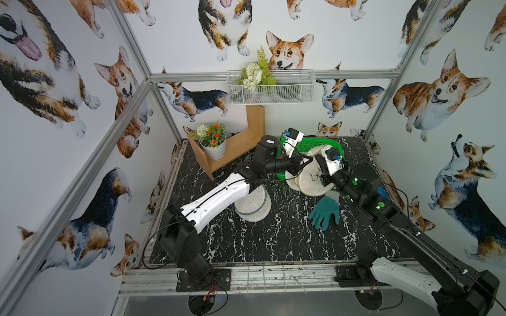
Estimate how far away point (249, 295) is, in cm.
74.0
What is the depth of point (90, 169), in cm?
58.5
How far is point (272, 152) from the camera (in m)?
0.58
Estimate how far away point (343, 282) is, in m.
0.74
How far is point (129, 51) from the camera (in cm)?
81.8
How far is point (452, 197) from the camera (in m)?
0.72
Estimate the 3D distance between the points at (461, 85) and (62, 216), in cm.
126.8
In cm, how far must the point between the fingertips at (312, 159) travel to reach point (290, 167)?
10.4
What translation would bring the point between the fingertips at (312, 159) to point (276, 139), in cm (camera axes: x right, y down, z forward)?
-13.5, -6.1, -11.3
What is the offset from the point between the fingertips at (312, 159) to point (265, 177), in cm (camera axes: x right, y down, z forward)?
-16.7, 5.1, -11.0
